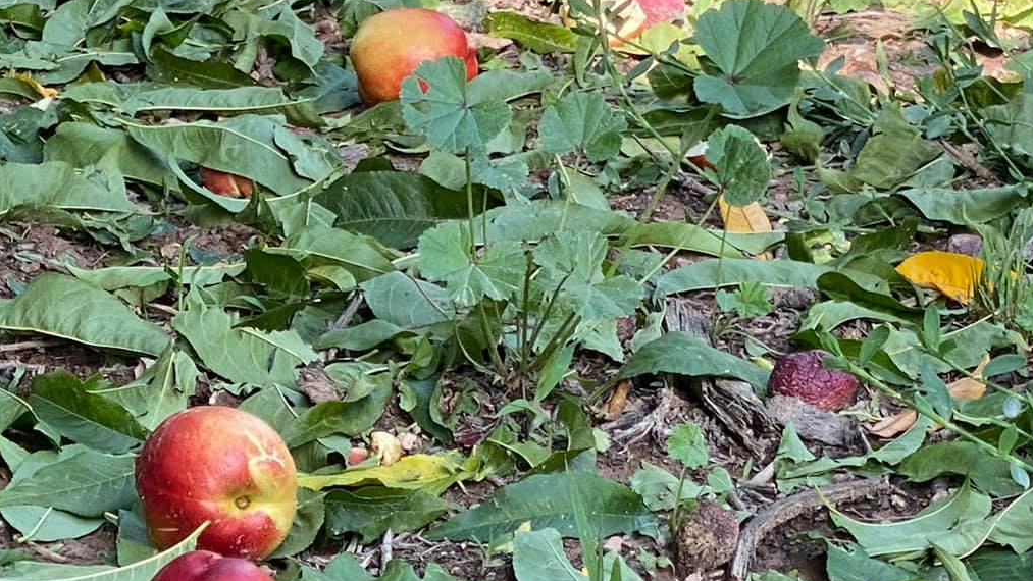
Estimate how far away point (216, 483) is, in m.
2.299
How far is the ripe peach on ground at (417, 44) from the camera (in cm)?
332.0
